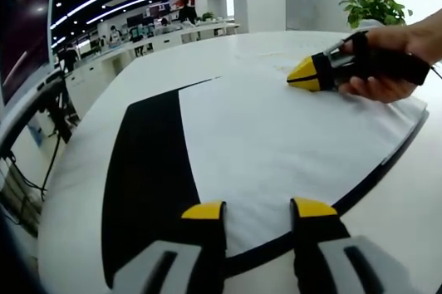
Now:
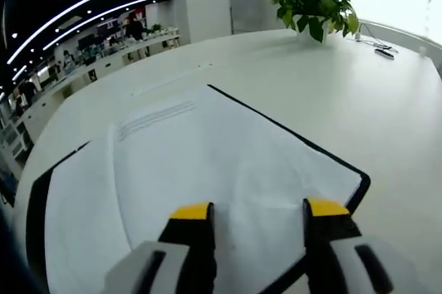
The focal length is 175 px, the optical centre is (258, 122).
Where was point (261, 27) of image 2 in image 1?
[314, 28]
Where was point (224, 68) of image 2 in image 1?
hidden
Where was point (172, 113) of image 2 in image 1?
hidden
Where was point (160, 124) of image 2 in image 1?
hidden
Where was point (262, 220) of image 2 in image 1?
[398, 109]
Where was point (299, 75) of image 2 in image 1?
hidden
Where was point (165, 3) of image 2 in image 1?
out of view
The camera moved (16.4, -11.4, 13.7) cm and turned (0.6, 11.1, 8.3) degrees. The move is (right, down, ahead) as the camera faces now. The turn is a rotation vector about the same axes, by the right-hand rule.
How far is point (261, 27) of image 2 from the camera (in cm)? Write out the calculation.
Same point in image 1: (314, 28)
Lens distortion: too large to triangulate
Depth: about 279.7 cm
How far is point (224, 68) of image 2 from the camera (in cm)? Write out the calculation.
Same point in image 1: hidden, so can't triangulate
Depth: about 42.2 cm
